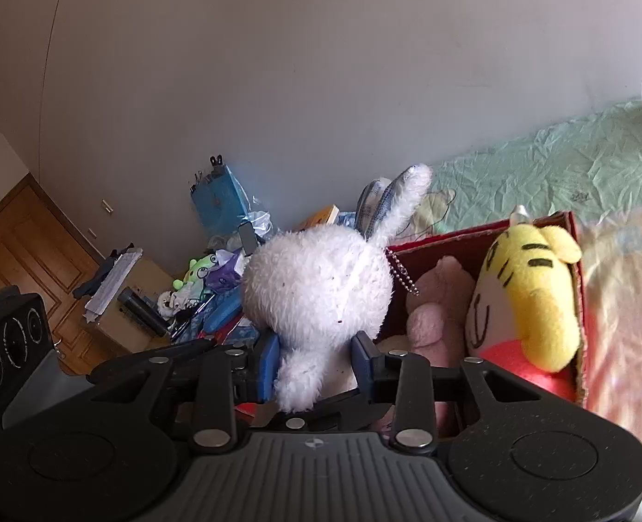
Question: Quick one: depth of the point at (451,19)? (in metres) Return JSON.
Answer: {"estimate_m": 0.462}

Question: The point at (226,227) is further than the point at (492,196) by how much? (in metres) Return JSON.
Answer: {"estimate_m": 0.528}

Question: Can you tell how far the point at (386,36) is from the camera? (in metres) Return JSON.
Answer: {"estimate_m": 0.539}

Question: Which of the point at (396,158) and the point at (99,229) is at the greater distance from the camera? Return JSON.
Answer: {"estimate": "point at (99,229)"}

Question: Find the distance between the point at (451,19) and the point at (386,36). (in metres) Return JSON.
Answer: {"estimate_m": 0.131}

Question: I'd like the distance from the camera to the point at (313,289). (in metres) Return JSON.
Answer: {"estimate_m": 0.132}

